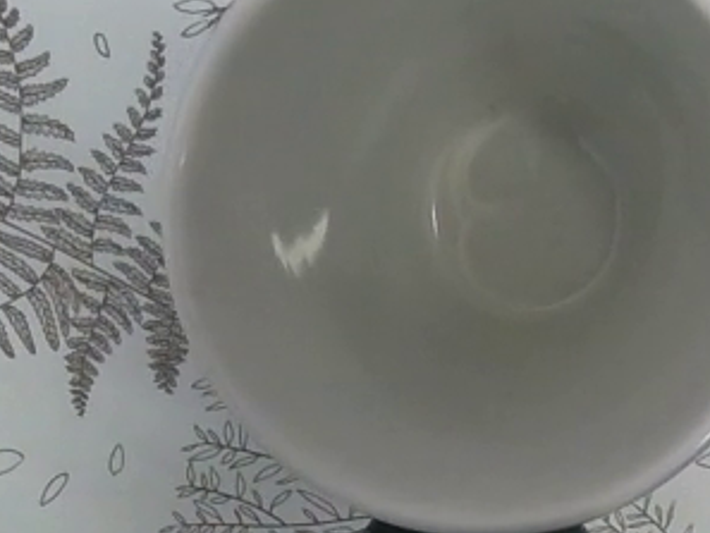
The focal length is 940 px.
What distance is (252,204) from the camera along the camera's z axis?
0.116 m

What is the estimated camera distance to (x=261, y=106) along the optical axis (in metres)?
0.113

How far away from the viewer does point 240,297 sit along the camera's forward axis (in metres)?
0.112

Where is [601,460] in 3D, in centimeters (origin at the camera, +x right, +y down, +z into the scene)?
(2.8, 2.2, 10.2)

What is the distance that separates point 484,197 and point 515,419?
0.042 meters

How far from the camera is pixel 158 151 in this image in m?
0.202

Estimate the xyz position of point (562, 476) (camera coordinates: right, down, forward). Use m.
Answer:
(0.024, 0.024, 0.103)

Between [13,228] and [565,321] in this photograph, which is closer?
[565,321]

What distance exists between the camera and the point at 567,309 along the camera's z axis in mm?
144

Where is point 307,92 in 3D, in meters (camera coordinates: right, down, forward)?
(-0.005, -0.020, 0.117)

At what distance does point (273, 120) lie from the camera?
0.115 metres

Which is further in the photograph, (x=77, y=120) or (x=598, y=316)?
(x=77, y=120)

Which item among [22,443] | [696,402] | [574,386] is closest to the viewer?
[696,402]

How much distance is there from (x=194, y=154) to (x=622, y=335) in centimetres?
6.1

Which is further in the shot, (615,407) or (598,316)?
(598,316)

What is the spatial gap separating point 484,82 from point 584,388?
0.045 meters

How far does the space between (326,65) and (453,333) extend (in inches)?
1.73

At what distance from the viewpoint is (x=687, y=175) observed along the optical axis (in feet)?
0.388

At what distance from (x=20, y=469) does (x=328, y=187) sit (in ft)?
0.377

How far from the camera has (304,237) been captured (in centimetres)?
12.4

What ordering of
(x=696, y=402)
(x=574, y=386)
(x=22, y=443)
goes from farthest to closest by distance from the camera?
(x=22, y=443) > (x=574, y=386) > (x=696, y=402)

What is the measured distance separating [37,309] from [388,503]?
4.96 inches

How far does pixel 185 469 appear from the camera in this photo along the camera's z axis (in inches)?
7.82
